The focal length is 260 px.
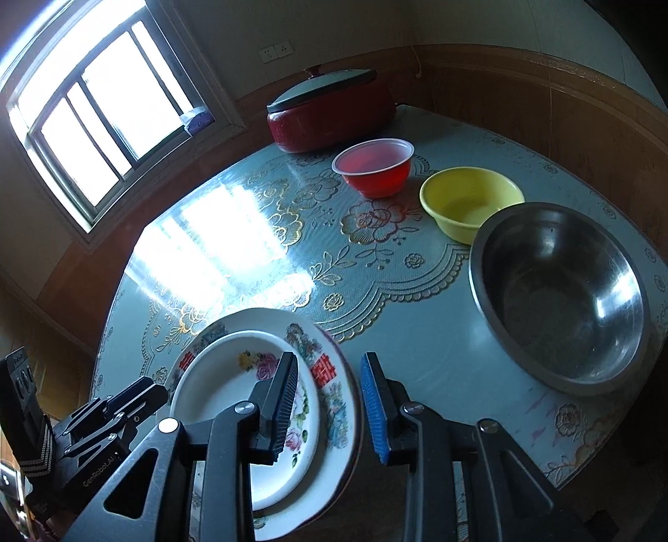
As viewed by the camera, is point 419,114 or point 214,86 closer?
point 419,114

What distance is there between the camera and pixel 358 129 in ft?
1.560

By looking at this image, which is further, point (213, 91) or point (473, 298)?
point (213, 91)

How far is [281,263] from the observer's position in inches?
12.94

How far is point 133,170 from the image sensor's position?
109.6cm

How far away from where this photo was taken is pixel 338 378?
164 millimetres

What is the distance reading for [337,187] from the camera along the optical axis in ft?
1.298

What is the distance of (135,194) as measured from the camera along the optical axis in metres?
1.128

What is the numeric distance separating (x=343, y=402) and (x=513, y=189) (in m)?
0.266

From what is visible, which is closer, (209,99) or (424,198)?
(424,198)

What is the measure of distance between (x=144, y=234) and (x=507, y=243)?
0.966 m

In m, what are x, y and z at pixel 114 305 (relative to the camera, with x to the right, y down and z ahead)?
(-0.562, 0.038, 0.498)

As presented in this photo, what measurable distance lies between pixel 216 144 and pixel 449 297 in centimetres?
139.8

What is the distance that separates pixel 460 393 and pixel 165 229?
0.774 metres

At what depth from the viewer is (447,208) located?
0.881ft

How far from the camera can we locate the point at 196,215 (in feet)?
1.892

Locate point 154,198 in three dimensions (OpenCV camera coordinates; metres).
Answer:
(-1.034, -0.549, 1.193)
